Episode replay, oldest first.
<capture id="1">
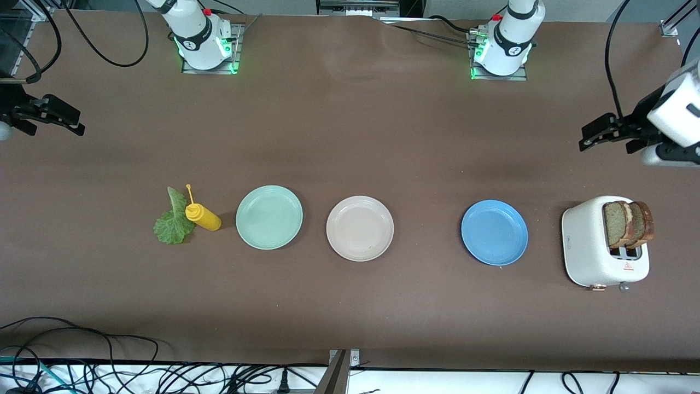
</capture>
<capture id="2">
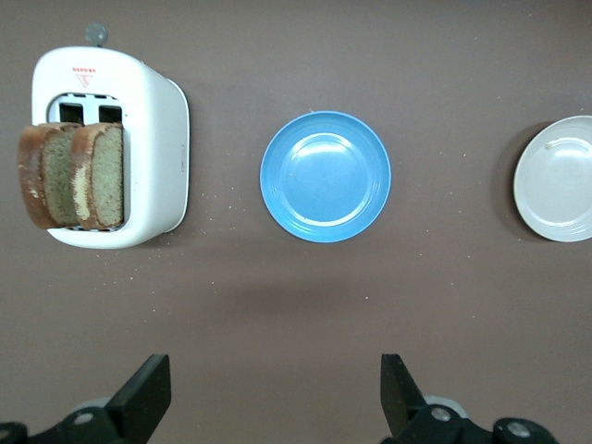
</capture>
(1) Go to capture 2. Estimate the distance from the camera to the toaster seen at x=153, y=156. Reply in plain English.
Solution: Estimated at 40.4 cm.
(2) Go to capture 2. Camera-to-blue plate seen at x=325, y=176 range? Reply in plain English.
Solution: Approximately 56.0 cm.
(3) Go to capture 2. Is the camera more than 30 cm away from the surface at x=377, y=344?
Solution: Yes
